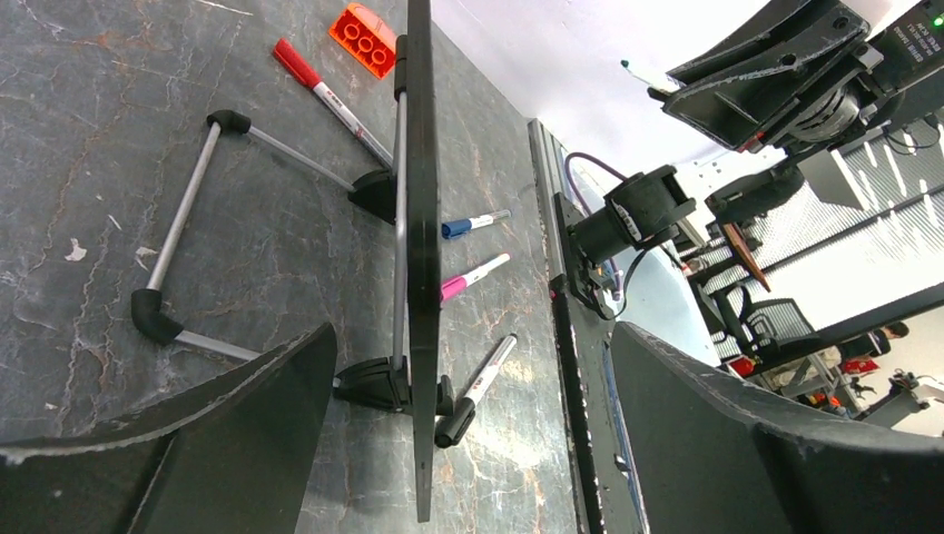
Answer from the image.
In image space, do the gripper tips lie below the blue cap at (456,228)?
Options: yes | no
yes
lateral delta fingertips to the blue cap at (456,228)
Left: 0.7 inches
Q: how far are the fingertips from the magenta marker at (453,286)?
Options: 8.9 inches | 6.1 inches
8.9 inches
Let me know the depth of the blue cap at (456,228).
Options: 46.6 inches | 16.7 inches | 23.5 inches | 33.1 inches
16.7 inches
